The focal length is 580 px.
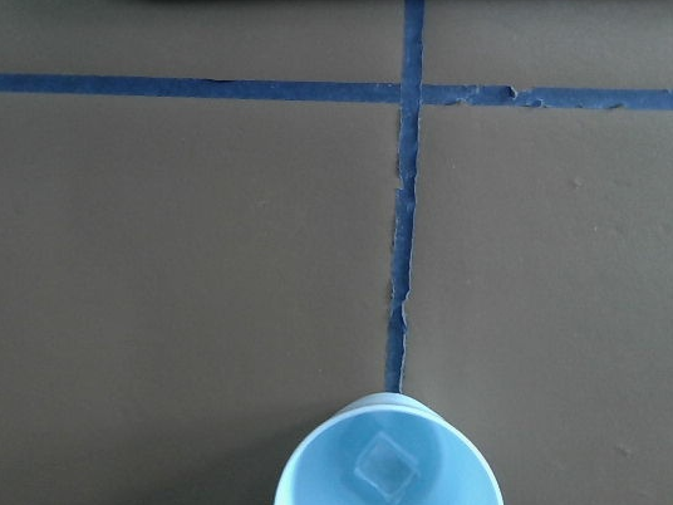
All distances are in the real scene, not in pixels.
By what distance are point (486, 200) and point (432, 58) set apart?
0.074 m

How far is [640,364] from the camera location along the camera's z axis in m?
0.268

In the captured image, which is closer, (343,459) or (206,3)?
(343,459)

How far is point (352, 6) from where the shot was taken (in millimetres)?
289

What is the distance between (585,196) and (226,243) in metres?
0.174

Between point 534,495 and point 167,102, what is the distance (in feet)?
0.854

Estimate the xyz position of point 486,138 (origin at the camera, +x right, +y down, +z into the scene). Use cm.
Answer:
(7.2, -5.5, 27.9)

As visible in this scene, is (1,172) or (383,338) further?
(1,172)

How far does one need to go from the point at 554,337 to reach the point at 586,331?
0.015 meters

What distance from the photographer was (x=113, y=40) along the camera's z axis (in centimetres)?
29.9

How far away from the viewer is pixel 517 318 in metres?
0.274

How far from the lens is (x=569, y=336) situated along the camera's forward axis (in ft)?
0.889

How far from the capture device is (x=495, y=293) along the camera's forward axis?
0.275 meters

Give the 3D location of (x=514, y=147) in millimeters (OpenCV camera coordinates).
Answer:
(85, -50, 278)

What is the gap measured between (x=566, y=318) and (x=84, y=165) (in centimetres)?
24.9

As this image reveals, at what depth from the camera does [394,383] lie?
0.277 metres

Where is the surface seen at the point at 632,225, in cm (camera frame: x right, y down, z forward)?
(13.8, -1.3, 27.1)

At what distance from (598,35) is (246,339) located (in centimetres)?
22.4

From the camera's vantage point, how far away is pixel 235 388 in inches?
11.16

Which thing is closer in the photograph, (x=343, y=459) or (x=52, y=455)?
(x=343, y=459)

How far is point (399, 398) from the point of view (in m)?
0.263
